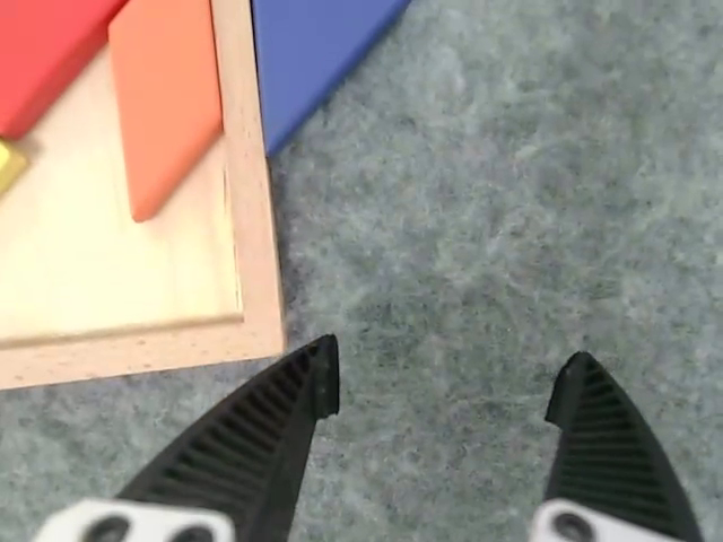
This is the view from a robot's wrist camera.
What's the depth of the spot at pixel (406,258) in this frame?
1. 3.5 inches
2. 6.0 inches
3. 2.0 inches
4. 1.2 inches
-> 2
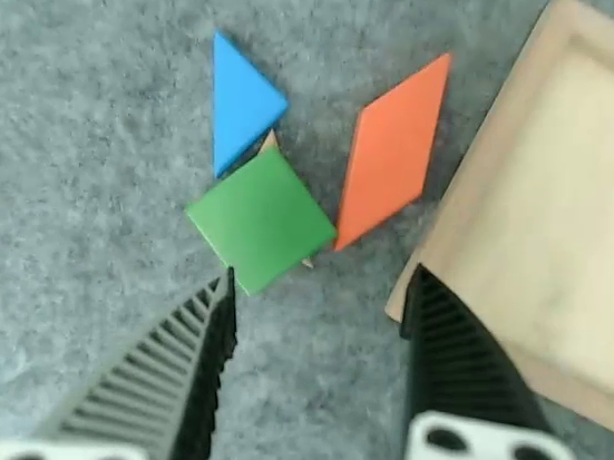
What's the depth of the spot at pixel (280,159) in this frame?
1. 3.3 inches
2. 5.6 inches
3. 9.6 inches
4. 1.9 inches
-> 2
